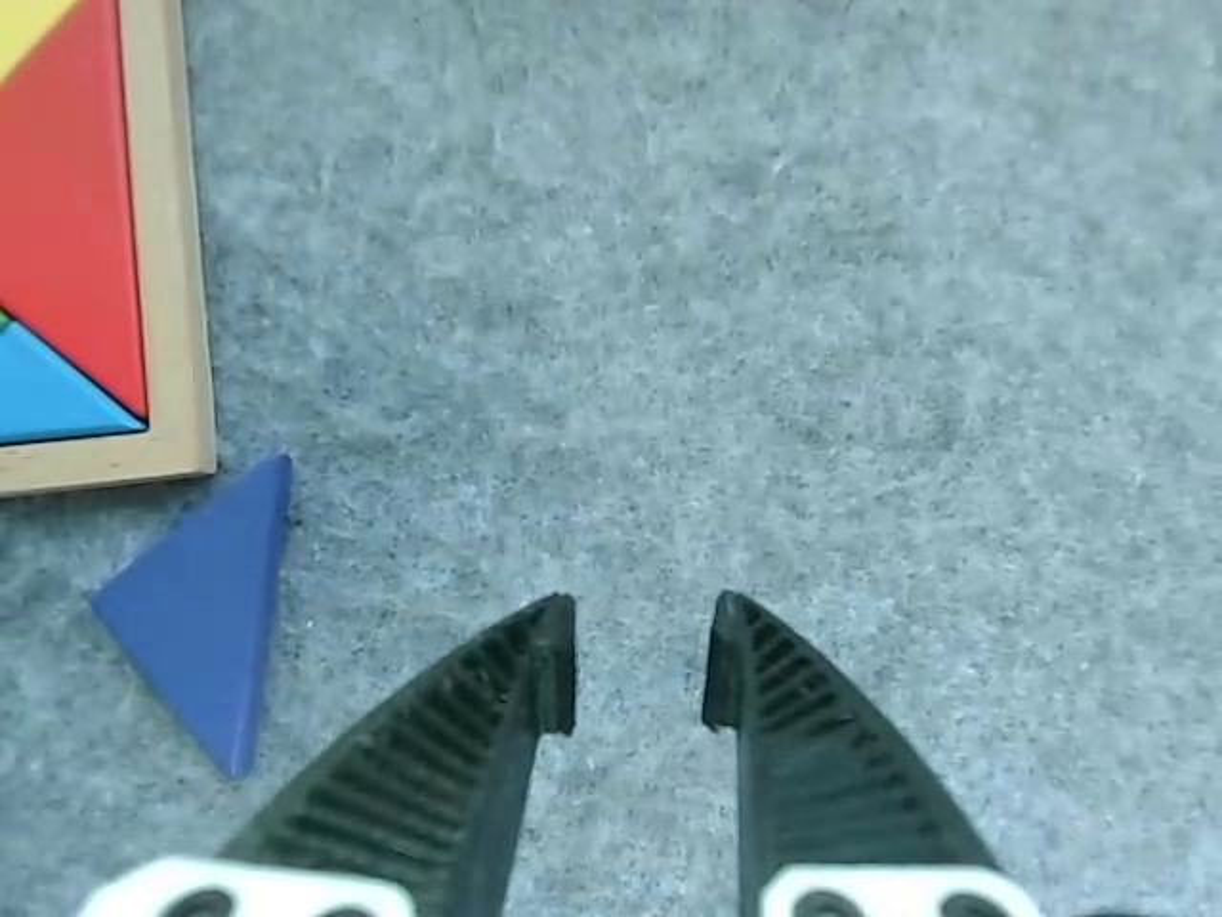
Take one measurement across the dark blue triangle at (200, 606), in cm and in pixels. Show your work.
Physical size ≈ 3.3 cm
Endpoints: (99, 593), (273, 617)
Size in pixels = sqrt((273 - 99)^2 + (617 - 593)^2) = 176 px
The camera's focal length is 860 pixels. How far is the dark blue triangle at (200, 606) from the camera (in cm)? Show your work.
Depth = focal length * physical size / size in pixels = 860 * 3.3 / 176 = 16.1 cm
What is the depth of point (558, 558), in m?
0.184
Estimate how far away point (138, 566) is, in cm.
17.1
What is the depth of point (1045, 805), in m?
0.185
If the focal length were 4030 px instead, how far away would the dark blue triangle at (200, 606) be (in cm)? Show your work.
Depth = focal length * physical size / size in pixels = 4030 * 3.3 / 176 = 75.6 cm
